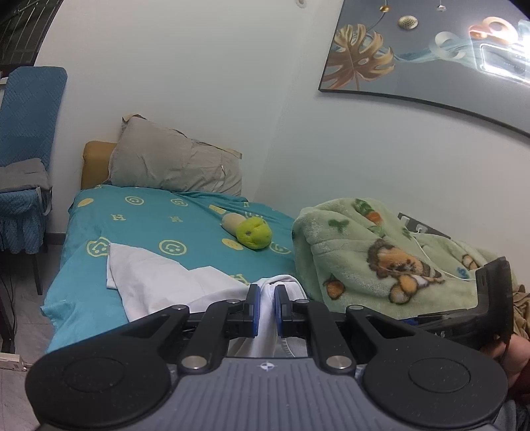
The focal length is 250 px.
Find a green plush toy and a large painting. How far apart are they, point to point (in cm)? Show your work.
Green plush toy: at (252, 232), depth ≈ 79.2 cm
Large painting: at (394, 50), depth ≈ 86.1 cm
Difference in the image plane ≈ 113.6 cm
Depth difference = 86.1 - 79.2 = 6.9 cm
Distance = √(difference in the image plane² + depth difference²) = √(113.6² + 6.9²) = 113.8 cm
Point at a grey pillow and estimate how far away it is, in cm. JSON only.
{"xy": [153, 156], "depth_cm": 96.6}
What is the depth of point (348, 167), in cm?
114.1
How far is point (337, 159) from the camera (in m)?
1.185
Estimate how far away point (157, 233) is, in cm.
65.3
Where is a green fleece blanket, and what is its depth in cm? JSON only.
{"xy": [356, 253], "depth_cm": 50.4}
